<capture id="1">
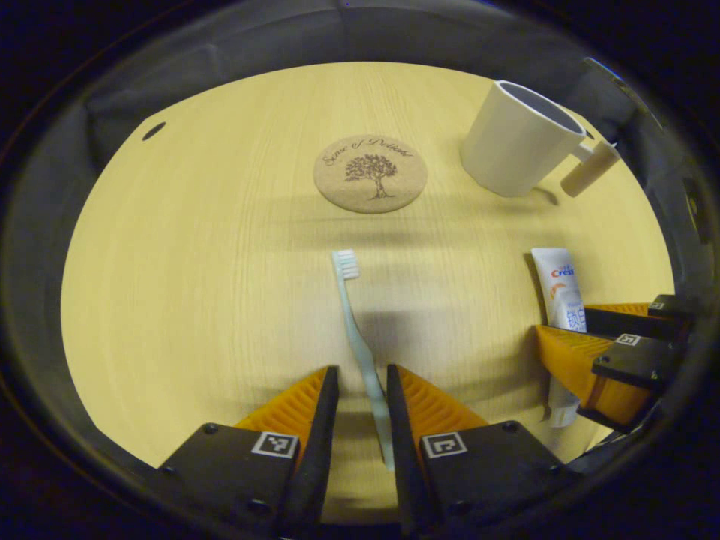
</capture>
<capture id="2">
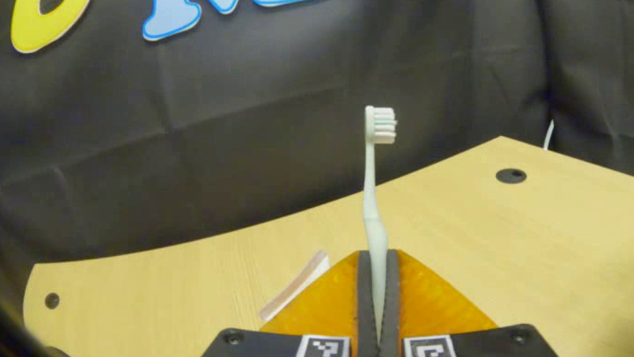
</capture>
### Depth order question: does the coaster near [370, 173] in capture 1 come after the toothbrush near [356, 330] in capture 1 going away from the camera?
yes

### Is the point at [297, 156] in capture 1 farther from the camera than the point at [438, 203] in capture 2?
no

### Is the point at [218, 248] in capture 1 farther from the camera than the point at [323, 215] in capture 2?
no

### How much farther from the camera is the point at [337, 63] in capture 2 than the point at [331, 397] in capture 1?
16.5 inches

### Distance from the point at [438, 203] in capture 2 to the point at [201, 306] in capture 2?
about 15.0 inches

